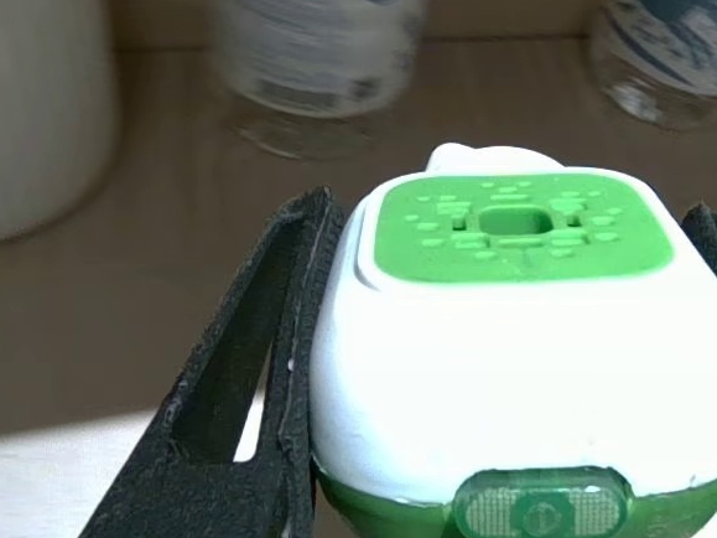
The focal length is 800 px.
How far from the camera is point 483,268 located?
0.086 metres

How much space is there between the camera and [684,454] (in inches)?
3.02

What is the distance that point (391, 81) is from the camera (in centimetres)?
26.8

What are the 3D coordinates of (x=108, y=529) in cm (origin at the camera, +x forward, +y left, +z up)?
(7.4, 2.2, -2.3)

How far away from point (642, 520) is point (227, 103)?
0.228m

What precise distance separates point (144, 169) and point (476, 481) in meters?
0.225

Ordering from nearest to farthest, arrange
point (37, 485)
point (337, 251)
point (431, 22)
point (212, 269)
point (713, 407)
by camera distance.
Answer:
point (713, 407) < point (337, 251) < point (37, 485) < point (212, 269) < point (431, 22)

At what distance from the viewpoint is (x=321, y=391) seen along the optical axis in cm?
8.5

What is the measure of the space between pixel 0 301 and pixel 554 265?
0.657 ft

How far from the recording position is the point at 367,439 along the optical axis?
80mm

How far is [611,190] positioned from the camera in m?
0.099

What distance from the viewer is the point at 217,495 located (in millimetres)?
76

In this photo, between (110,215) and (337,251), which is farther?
(110,215)

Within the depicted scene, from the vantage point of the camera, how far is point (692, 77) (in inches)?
11.55

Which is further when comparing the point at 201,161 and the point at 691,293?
the point at 201,161

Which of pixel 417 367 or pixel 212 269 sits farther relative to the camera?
pixel 212 269

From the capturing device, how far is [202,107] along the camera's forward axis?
0.298 metres

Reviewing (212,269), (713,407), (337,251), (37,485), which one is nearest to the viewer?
(713,407)

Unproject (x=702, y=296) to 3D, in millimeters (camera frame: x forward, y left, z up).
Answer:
(82, -37, -3)

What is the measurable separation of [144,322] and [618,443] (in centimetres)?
18.7

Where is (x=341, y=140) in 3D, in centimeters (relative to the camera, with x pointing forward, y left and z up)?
(27.9, 0.5, 4.5)

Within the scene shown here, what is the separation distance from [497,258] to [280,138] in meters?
0.198

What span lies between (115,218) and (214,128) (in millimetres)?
52
